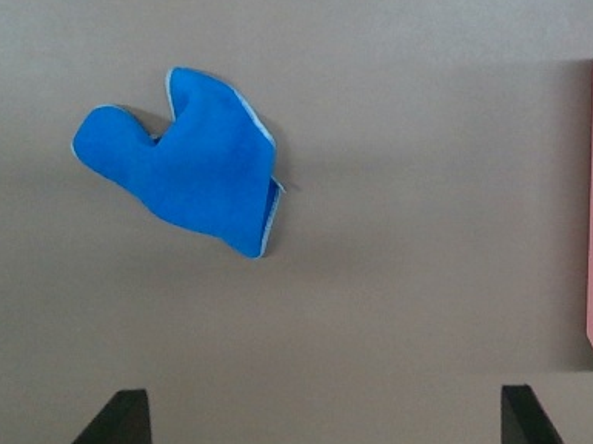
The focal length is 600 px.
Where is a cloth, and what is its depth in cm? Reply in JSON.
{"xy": [188, 179], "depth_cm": 60.1}
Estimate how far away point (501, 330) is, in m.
0.647
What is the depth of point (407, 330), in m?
0.652
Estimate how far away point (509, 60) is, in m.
0.595
